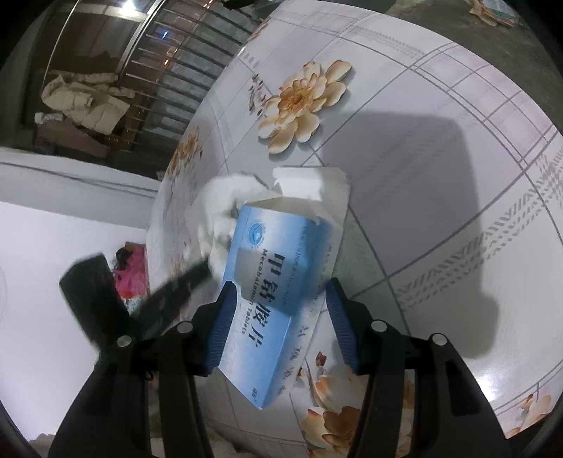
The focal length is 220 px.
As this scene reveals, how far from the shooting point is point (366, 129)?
122mm

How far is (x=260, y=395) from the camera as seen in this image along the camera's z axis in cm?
11.0

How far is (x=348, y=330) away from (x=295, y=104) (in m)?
0.18

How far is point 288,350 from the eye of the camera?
0.11m

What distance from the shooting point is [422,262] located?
0.09 metres

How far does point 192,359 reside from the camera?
0.06 metres

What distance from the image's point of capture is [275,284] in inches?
4.31

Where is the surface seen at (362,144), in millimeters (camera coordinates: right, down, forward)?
(54, -56, 123)

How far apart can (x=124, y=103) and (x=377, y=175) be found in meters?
2.03

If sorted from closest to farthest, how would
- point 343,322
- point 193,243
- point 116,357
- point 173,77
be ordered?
point 116,357
point 343,322
point 193,243
point 173,77

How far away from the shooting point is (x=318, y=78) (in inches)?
6.22

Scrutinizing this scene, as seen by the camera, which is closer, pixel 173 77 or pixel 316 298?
pixel 316 298

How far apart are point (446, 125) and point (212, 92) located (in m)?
0.39

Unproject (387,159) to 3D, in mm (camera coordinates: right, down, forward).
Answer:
(64, -43, 110)

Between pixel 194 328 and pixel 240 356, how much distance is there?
0.06 metres

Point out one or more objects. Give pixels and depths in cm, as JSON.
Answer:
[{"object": "tissue", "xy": [225, 204], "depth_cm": 21.5}]

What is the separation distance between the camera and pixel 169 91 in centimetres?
170.0

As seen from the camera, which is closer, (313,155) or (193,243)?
(313,155)
